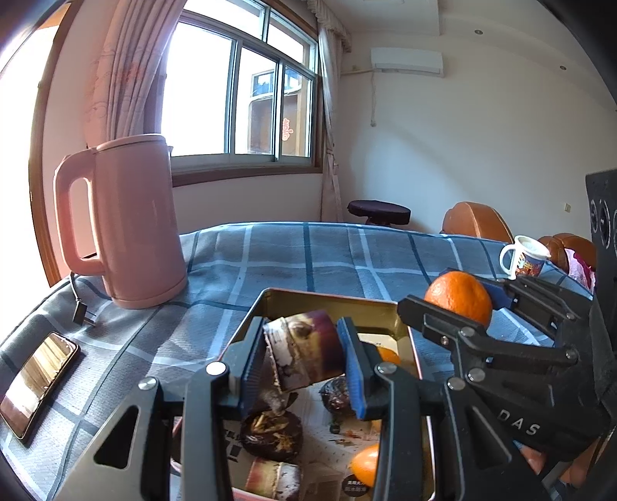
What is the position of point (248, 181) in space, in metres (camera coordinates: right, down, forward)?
(-0.342, -0.529, 1.426)

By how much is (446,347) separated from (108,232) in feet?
1.147

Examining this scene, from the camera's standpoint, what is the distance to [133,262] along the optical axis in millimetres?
251

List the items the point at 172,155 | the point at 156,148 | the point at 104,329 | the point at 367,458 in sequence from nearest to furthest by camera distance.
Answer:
1. the point at 367,458
2. the point at 104,329
3. the point at 156,148
4. the point at 172,155

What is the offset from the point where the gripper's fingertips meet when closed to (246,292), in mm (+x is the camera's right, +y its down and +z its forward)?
(-75, 4, 183)

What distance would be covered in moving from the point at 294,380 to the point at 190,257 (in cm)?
36.3

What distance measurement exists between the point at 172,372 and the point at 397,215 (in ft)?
6.744

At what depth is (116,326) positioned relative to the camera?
0.719ft

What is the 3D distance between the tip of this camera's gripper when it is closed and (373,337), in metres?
0.141

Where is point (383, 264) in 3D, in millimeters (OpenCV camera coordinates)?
(137, 1, 382)

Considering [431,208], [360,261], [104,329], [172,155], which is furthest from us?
[431,208]

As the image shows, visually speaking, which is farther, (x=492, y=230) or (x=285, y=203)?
(x=285, y=203)

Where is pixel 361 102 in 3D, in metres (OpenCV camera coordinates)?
(0.658, -1.760, 2.075)

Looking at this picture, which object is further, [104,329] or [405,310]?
[104,329]

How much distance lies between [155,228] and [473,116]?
107.58 inches

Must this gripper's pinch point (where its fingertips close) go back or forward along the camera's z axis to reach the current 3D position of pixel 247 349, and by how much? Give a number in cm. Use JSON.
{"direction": "back", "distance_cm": 4.2}

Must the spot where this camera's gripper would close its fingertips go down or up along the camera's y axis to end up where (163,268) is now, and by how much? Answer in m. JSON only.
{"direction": "up", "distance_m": 0.028}

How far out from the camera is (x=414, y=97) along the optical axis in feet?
5.861

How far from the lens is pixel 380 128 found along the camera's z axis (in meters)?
2.115

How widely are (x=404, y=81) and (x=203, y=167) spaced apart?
2.230 m

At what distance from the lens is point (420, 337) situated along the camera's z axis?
0.237m

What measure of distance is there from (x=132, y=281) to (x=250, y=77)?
167.2 cm

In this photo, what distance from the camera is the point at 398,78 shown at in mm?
1763

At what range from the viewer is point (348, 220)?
2.500 m

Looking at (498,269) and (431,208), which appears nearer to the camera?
(498,269)

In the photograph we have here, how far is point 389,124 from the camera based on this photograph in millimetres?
2046

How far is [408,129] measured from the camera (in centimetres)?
197.2
